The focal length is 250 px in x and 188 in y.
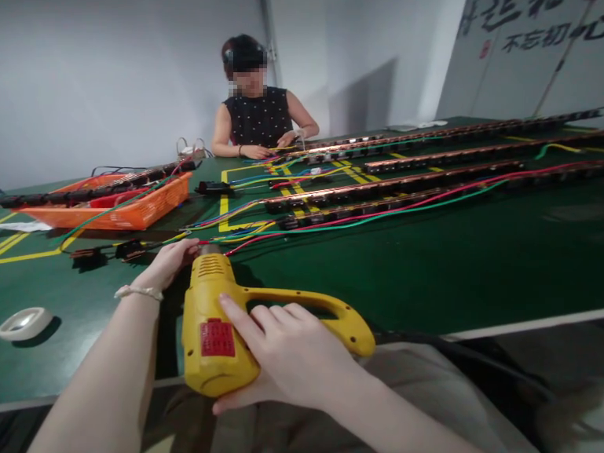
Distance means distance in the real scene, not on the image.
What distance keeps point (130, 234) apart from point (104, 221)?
0.081 meters

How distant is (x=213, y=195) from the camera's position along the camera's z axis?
72.7 centimetres

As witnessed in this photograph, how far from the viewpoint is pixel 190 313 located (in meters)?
0.263

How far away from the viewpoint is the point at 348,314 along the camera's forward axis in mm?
292

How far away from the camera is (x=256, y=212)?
586 mm

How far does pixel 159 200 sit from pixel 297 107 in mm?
1019

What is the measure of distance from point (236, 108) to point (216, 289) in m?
1.255

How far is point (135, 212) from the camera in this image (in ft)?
1.670

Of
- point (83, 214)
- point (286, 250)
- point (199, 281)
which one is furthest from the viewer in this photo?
point (83, 214)

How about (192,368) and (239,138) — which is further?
(239,138)

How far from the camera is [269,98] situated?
116.8 cm

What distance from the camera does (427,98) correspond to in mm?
2985

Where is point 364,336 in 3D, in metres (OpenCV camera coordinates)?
(0.059, 0.142, 0.267)

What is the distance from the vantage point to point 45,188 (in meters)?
1.090

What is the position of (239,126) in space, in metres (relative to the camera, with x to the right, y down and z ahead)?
(-0.311, -0.674, 1.203)

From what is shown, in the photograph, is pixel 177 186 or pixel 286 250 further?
pixel 177 186

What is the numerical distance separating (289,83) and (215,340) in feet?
9.006

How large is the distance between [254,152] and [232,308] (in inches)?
37.24

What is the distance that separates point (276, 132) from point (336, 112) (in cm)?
172.2

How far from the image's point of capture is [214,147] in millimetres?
1175

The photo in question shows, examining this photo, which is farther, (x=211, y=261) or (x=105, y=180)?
(x=105, y=180)

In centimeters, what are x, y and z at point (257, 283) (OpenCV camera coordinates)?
(-6.8, 11.3, 37.9)

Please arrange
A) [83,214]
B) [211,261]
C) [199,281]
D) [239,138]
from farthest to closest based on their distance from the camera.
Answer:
1. [239,138]
2. [83,214]
3. [211,261]
4. [199,281]
